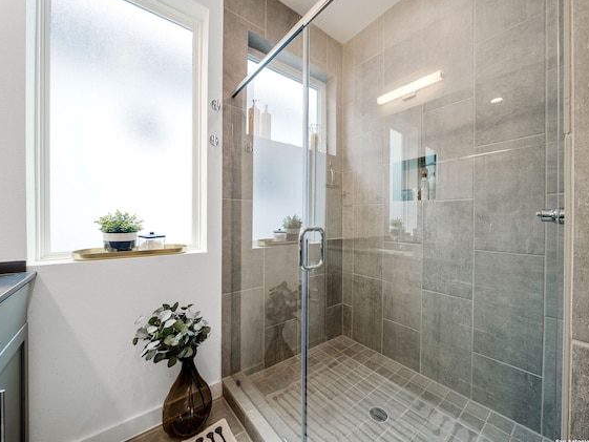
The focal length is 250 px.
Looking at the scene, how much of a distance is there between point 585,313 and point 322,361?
53.3 inches

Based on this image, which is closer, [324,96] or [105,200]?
[105,200]

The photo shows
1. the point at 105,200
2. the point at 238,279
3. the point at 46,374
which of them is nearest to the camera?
the point at 46,374

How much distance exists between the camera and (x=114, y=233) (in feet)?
3.97

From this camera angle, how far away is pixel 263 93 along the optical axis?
4.81 feet

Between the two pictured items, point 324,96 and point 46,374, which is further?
point 324,96

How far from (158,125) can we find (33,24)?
1.79 ft

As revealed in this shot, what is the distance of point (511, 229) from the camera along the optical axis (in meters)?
1.11

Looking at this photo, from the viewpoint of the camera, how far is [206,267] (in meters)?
1.44

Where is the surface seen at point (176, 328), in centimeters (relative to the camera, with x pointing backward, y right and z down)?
(-116, -53, 49)

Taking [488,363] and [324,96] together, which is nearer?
[488,363]

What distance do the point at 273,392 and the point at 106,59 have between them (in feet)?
6.20

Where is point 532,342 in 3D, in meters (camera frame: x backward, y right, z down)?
(-1.03, 1.08, 0.55)

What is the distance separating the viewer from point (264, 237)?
1.45 metres

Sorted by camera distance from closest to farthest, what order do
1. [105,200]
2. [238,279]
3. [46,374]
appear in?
[46,374]
[105,200]
[238,279]

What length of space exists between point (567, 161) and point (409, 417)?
1.37 metres

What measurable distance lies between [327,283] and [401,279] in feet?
1.60

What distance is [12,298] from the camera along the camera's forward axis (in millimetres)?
812

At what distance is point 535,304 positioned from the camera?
3.34ft

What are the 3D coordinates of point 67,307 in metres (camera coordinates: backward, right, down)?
(-1.09, -0.94, 0.36)

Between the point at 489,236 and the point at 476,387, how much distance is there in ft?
2.59

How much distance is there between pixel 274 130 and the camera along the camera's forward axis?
146 cm

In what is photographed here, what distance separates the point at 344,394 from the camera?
4.41 ft
